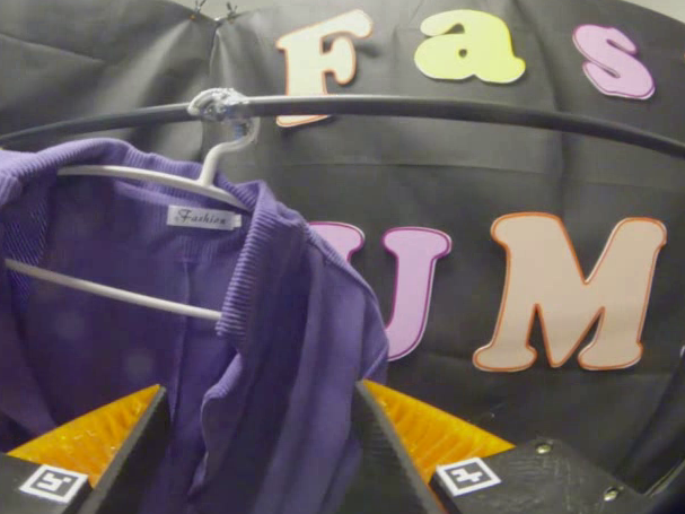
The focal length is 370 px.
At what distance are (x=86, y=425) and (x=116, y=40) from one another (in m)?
1.018

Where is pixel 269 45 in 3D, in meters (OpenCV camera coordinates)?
(-0.176, -0.694, 0.857)

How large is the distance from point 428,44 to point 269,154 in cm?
49.1

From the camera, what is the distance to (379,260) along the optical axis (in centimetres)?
67.8

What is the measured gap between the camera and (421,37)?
2.244 feet

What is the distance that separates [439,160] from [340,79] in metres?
0.337

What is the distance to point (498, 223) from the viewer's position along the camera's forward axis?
56.5 cm

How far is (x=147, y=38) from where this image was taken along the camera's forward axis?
716 millimetres

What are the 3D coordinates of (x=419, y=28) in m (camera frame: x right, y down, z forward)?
(0.224, -0.604, 0.687)

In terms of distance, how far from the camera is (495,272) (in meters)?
0.586

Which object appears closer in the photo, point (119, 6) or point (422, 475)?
point (422, 475)

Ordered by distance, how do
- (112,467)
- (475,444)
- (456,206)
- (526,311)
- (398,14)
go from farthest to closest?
(398,14), (456,206), (526,311), (475,444), (112,467)

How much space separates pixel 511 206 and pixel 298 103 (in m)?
0.466

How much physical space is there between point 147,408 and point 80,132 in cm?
32.8

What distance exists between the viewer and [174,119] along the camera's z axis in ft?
0.863

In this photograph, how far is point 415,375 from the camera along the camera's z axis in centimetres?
63.6

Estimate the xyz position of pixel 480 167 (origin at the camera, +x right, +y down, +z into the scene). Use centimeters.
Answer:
(26.0, -17.7, 60.7)

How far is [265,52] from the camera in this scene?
855 mm

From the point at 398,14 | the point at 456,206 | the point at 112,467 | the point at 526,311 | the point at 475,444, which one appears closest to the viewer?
the point at 112,467

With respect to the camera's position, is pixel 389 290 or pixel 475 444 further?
pixel 389 290

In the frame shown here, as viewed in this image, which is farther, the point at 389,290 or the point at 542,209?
the point at 389,290

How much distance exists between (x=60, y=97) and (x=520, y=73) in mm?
995

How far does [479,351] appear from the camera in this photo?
58.7 centimetres
